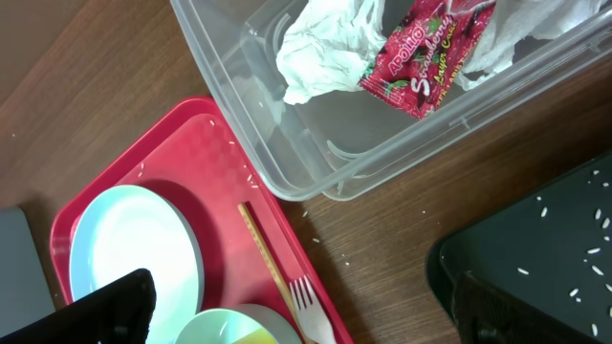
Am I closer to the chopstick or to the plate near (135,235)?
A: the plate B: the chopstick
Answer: B: the chopstick
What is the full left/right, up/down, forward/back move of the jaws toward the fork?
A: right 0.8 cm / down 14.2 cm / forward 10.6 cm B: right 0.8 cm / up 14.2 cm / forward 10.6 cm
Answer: A: right 0.8 cm / down 14.2 cm / forward 10.6 cm
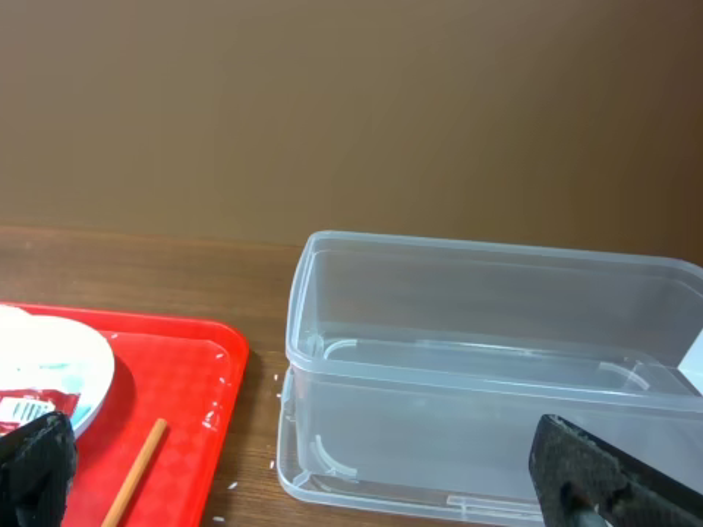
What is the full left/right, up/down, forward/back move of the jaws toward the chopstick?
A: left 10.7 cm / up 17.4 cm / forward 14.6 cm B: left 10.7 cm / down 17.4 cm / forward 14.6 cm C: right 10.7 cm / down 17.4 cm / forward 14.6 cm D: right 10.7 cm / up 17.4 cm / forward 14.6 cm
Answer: B: left 10.7 cm / down 17.4 cm / forward 14.6 cm
